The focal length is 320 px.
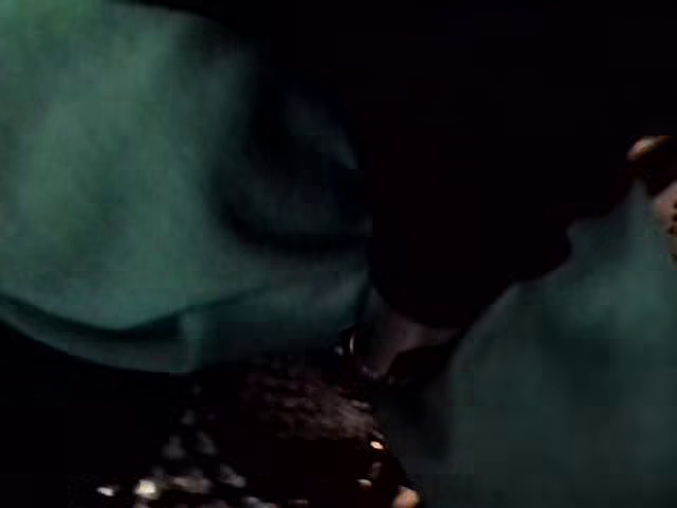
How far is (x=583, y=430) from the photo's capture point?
9.8 centimetres

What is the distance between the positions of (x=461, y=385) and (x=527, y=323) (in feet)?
0.093

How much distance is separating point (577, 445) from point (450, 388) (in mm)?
41

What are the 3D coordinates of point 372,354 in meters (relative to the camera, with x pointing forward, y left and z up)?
(0.075, -0.006, -0.021)

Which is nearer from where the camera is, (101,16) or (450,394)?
(101,16)

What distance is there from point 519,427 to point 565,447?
0.014 m

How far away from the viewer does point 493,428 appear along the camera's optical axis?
0.330ft

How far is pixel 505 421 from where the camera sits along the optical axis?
0.327 ft

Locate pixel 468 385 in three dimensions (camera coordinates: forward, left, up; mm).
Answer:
(102, -38, -39)

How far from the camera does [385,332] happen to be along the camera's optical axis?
0.236ft

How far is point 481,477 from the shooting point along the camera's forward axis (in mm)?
101

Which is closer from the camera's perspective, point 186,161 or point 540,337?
point 186,161

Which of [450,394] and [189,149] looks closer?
[189,149]

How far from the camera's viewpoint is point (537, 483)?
0.098m

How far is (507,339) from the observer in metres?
0.096

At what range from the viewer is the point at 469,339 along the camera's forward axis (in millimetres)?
99

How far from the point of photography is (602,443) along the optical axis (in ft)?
0.334

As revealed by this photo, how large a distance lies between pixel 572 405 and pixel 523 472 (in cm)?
2.6

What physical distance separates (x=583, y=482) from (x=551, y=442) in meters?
0.018

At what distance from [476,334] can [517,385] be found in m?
0.020

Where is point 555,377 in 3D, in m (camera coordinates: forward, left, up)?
(0.096, -0.063, -0.034)
